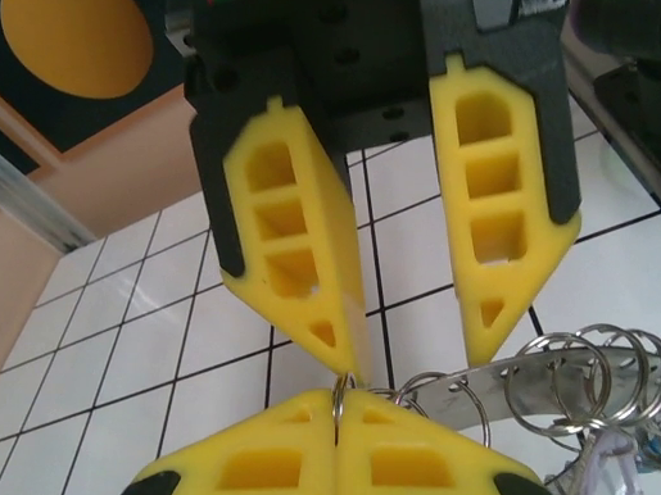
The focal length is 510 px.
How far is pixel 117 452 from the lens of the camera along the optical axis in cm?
42.6

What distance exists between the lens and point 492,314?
107mm

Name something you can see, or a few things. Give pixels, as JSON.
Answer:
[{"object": "keyring", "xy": [564, 371]}]

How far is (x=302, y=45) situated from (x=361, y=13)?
0.054 ft

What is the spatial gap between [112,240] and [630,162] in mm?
627

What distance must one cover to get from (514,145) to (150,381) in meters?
0.439

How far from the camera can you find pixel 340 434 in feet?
0.247

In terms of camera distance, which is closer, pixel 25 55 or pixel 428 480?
pixel 428 480

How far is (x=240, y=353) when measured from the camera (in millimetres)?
431

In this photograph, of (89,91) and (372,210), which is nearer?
(372,210)

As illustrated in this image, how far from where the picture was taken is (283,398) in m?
0.378

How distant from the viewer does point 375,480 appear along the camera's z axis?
67 mm

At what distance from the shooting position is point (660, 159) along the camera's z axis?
1.119 ft

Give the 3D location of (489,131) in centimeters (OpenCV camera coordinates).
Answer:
(3.5, -2.6, 11.1)

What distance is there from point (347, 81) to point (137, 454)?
38.3cm

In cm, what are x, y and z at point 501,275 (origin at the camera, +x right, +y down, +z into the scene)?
(3.4, 0.6, 10.3)

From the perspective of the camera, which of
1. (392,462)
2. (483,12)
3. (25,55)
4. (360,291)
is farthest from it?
(25,55)

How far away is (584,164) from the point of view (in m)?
0.379
